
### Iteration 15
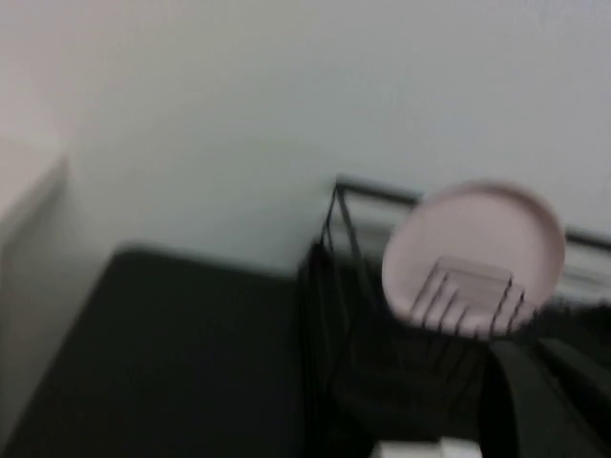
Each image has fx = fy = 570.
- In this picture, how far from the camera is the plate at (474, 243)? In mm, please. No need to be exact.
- ~635 millimetres

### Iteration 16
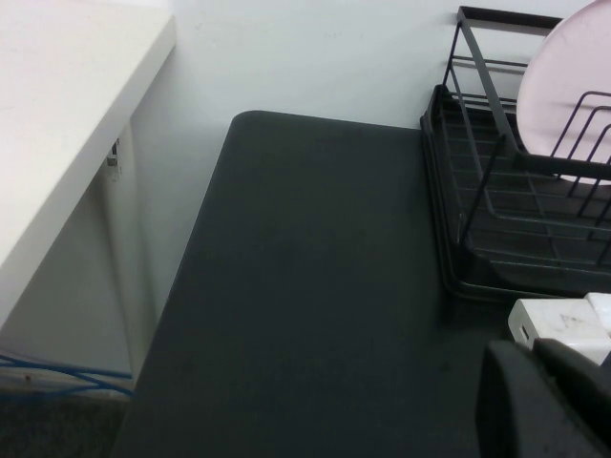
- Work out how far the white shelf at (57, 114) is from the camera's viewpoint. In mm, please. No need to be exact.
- ~545 millimetres
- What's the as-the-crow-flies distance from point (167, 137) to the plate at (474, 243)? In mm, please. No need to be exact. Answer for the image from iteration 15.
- ~364 millimetres
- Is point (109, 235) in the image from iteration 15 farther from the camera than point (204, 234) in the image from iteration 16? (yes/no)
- Yes
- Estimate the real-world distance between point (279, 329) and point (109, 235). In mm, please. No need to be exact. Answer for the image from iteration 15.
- ~253 millimetres
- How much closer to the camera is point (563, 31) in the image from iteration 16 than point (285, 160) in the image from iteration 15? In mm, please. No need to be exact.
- 102 millimetres
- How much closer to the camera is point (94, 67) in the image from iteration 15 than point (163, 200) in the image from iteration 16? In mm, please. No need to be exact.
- 263 millimetres
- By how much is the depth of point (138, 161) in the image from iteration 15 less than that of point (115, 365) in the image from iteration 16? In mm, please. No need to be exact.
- 450 millimetres
